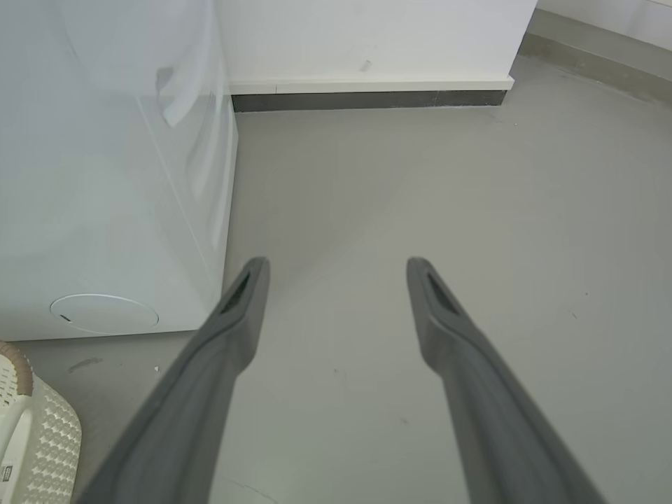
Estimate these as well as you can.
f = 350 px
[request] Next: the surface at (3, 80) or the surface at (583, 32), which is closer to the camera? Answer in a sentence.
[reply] It looks like the surface at (3, 80) is nearer.
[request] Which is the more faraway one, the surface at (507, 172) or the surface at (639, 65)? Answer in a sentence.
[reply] I think the surface at (639, 65).
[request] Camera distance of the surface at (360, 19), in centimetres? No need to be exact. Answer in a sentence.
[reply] I'd estimate 71 centimetres.
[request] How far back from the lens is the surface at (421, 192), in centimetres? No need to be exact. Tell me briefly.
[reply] 69 centimetres or so.
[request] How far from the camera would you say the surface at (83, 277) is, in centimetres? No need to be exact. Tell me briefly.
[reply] Maybe 34 centimetres.
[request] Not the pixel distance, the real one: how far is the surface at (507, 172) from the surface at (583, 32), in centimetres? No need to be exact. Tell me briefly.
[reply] ~86 centimetres
